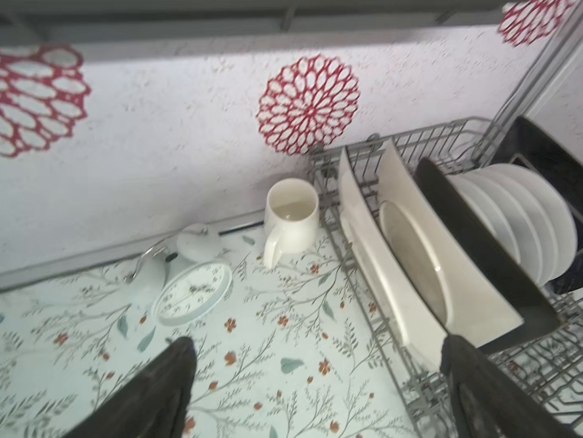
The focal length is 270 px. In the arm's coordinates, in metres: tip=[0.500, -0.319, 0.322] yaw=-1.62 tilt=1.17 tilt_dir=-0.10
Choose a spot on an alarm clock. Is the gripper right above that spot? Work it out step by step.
Alarm clock: pixel (178, 282)
Where the gripper would land: (298, 413)
Error right in the picture ≈ -0.142 m
Error up in the picture ≈ 0.103 m
Picture right, in the arm's axes = (cos(yaw), sin(yaw)) = (cos(-1.62), sin(-1.62)) = (-0.049, -0.999)
Picture up, in the arm's axes = (-sin(yaw), cos(yaw)) = (0.999, -0.049)
Move = error right × picture right + error up × picture up = -0.142 × (-0.049, -0.999) + 0.103 × (0.999, -0.049) = (0.110, 0.137) m
New position = tip + move = (0.500, -0.319) + (0.110, 0.137) = (0.610, -0.182) m
Distance to move = √(0.110² + 0.137²) = 0.176 m
Lined up (within 0.02 m)? 0.176 ≥ 0.02, so no
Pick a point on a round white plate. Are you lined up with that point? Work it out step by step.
Round white plate: pixel (553, 203)
Where the gripper would land: (298, 413)
Error right in the picture ≈ 0.307 m
Error up in the picture ≈ 0.191 m
Picture right, in the arm's axes = (cos(yaw), sin(yaw)) = (cos(-1.62), sin(-1.62)) = (-0.049, -0.999)
Picture up, in the arm's axes = (-sin(yaw), cos(yaw)) = (0.999, -0.049)
Move = error right × picture right + error up × picture up = 0.307 × (-0.049, -0.999) + 0.191 × (0.999, -0.049) = (0.176, -0.316) m
New position = tip + move = (0.500, -0.319) + (0.176, -0.316) = (0.676, -0.635) m
Distance to move = √(0.176² + (-0.316)²) = 0.362 m
Lined up (within 0.02 m)? 0.362 ≥ 0.02, so no
